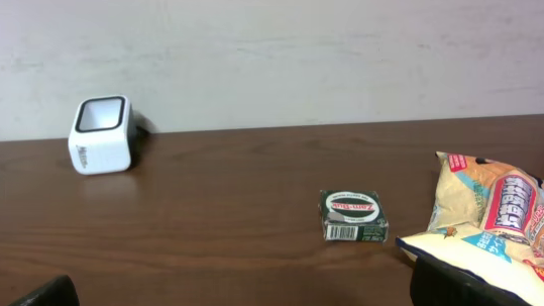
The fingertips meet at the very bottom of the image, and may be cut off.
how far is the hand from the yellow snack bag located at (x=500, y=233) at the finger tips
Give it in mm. Distance is 276 mm.
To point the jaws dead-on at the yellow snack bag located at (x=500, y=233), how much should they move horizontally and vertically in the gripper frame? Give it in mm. The sideways and vertical offset from the gripper's axis to the yellow snack bag located at (x=500, y=233) is 216 mm to the right and 81 mm down.
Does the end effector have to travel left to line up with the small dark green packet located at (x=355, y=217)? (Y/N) N.
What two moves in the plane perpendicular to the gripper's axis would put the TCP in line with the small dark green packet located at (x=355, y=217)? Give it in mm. It's 125 mm to the right and 109 mm down.
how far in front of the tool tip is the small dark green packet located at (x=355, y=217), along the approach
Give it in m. 0.221 m ahead.
